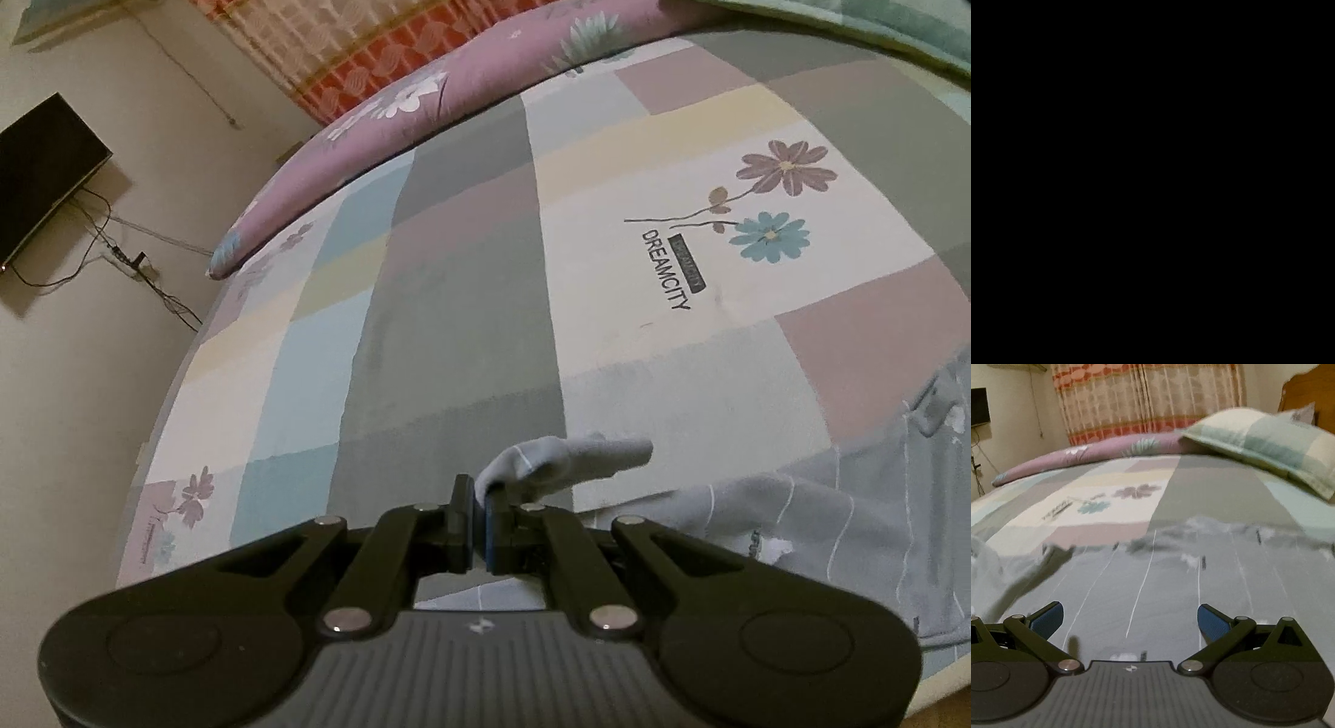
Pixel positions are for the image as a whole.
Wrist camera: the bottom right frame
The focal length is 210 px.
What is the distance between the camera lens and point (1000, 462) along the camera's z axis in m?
1.62

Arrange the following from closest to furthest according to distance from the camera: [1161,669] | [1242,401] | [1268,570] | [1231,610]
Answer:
1. [1161,669]
2. [1231,610]
3. [1268,570]
4. [1242,401]

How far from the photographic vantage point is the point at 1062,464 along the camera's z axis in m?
0.99

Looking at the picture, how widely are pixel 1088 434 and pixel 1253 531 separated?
2.71m

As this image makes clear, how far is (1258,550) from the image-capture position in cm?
21.8

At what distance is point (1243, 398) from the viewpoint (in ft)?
5.93

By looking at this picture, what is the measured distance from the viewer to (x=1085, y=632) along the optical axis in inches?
5.97

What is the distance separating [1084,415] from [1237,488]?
8.515ft

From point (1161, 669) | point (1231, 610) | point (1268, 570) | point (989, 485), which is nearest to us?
point (1161, 669)

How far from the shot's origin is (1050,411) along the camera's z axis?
7.190 ft

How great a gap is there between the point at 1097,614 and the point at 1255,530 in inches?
8.18

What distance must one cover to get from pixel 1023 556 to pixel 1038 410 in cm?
289.7

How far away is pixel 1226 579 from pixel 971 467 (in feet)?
7.16

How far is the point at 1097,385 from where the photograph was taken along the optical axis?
1.96 meters

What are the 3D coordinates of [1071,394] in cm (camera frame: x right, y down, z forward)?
(-99.7, -201.7, 203.9)

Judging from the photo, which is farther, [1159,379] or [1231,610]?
[1159,379]

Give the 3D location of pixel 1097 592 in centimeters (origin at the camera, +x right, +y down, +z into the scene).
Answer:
(-5.2, 4.4, 19.0)

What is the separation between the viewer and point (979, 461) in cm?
135.2

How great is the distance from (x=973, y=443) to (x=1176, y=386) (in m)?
2.23

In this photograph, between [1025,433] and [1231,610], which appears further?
[1025,433]

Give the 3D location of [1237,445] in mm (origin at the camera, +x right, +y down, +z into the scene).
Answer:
(291, -340, 607)

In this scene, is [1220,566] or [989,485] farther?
[989,485]

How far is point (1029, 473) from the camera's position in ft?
3.46
